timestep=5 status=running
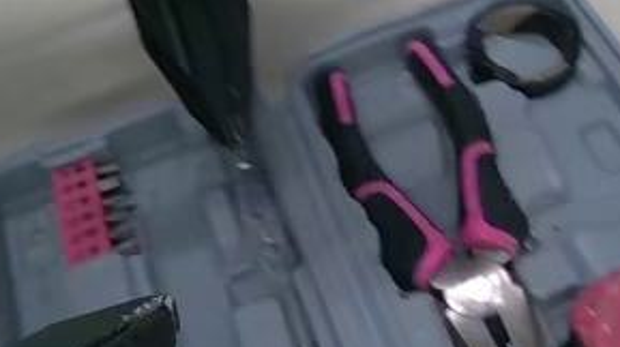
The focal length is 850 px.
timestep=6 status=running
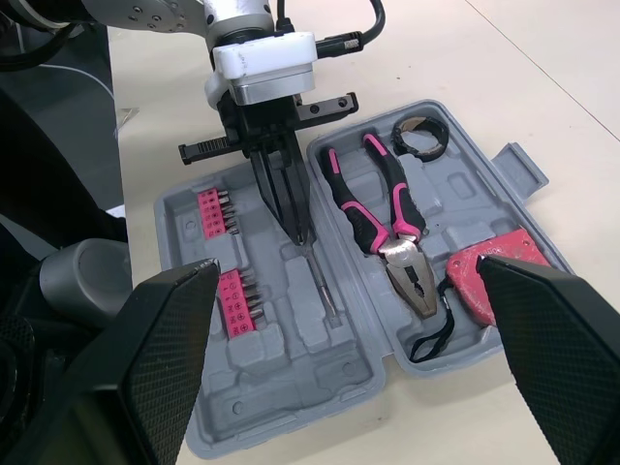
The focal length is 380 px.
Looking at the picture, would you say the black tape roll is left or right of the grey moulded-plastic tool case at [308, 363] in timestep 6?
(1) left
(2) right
2

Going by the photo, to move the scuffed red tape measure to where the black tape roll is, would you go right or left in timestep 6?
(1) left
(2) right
2

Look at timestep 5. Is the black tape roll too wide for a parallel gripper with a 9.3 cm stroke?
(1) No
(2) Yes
1

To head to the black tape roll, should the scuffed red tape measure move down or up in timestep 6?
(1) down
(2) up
2

